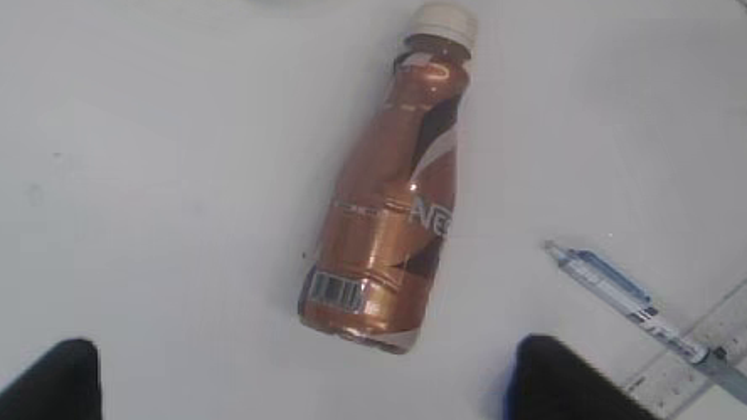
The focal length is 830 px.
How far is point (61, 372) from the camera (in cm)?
10.4
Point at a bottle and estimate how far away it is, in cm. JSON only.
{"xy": [369, 281], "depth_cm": 36.0}
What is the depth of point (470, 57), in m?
0.430
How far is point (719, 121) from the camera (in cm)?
43.7
